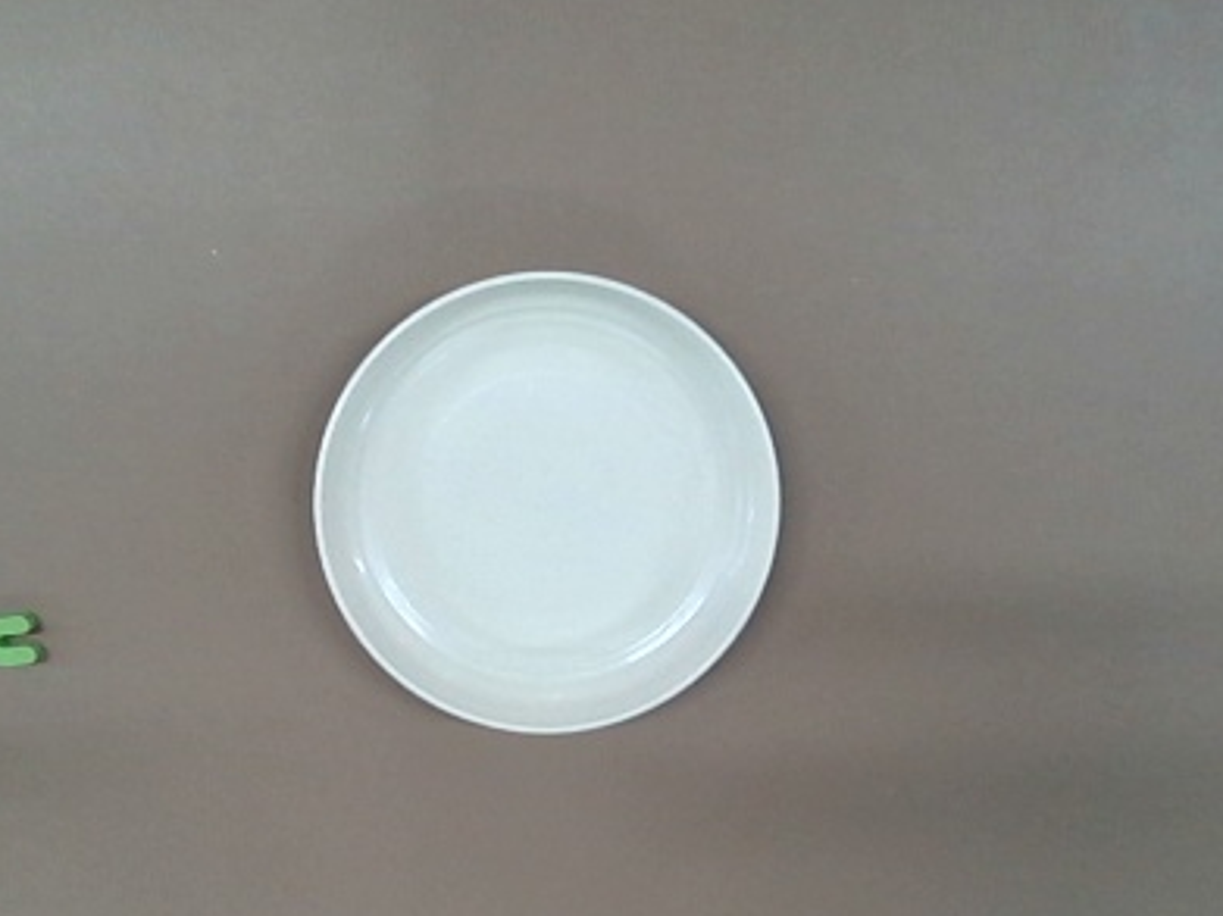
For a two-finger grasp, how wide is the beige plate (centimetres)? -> Approx. 19.9 centimeters
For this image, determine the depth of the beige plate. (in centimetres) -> Approx. 53.7 centimeters
